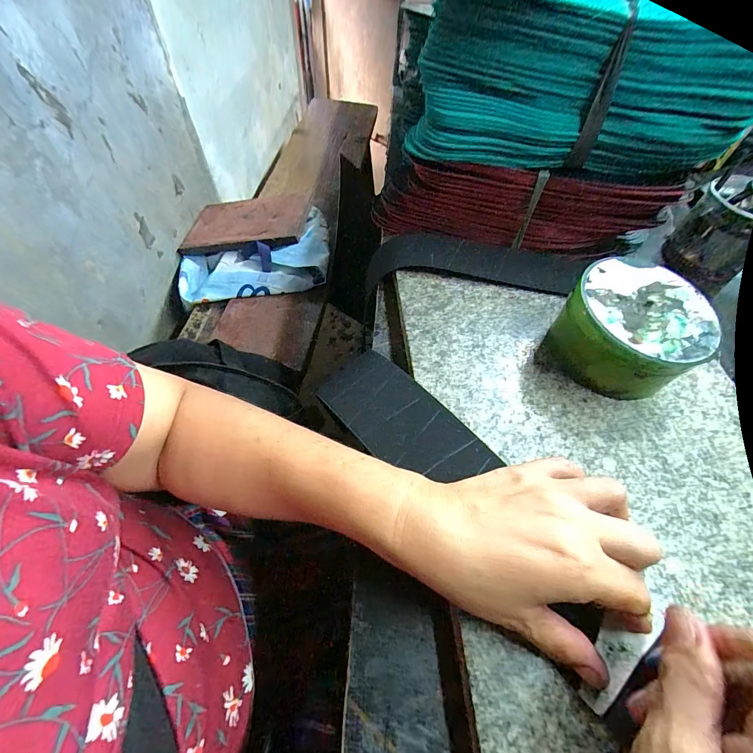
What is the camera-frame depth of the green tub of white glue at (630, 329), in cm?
28.9
